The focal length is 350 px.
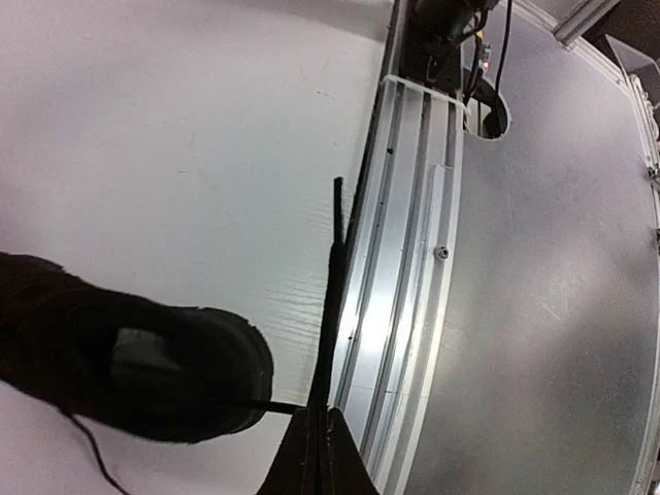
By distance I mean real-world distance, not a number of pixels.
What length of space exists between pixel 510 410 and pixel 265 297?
0.826ft

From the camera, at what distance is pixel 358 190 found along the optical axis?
0.309 meters

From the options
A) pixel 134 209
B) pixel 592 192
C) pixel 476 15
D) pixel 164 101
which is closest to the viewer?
pixel 134 209

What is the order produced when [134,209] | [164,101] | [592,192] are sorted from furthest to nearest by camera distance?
[592,192] > [164,101] > [134,209]

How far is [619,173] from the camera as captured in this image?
401 millimetres

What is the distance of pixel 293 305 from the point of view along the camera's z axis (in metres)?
0.269

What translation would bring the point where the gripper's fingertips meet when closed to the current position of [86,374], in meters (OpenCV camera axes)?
(-0.122, 0.017, 0.051)

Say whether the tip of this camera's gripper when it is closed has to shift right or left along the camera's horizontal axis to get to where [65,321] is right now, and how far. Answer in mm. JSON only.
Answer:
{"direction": "left", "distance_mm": 131}

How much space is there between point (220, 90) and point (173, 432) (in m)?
0.281

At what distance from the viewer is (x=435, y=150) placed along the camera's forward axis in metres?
0.319

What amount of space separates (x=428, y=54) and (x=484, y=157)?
0.418ft

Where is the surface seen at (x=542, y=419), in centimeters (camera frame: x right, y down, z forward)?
(22.7, 18.2, 27.8)

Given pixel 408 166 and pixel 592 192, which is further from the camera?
pixel 592 192

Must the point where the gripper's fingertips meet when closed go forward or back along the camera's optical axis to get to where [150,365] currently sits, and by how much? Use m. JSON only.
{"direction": "forward", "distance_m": 0.076}

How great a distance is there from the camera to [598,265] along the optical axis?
0.339m

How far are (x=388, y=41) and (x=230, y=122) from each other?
0.211 metres

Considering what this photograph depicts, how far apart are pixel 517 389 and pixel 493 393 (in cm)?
3.1

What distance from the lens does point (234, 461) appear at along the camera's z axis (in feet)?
0.754

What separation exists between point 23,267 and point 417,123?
355mm

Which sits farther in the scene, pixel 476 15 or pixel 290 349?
pixel 476 15

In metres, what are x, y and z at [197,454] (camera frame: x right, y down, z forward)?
(-0.095, 0.164, 0.225)

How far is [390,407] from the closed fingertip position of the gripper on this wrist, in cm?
18.7

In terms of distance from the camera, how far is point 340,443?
0.071m

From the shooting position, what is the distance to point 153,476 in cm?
21.2

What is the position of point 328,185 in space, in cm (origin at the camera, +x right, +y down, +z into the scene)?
(0.6, -4.8, 29.8)

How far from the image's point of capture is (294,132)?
304 mm
